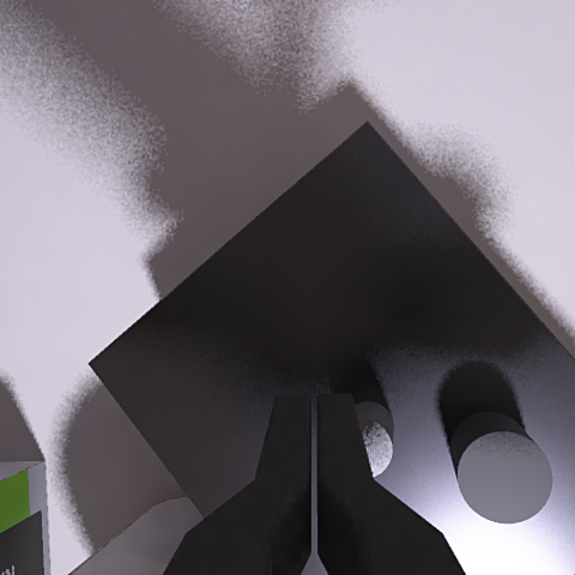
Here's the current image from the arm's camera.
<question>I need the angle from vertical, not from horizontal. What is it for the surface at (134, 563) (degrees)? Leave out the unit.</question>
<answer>0</answer>
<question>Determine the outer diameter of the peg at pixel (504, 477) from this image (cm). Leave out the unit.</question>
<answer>2</answer>
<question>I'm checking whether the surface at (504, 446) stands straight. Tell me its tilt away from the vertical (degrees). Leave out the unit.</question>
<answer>90</answer>
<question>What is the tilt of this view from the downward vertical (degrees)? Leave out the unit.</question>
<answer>11</answer>
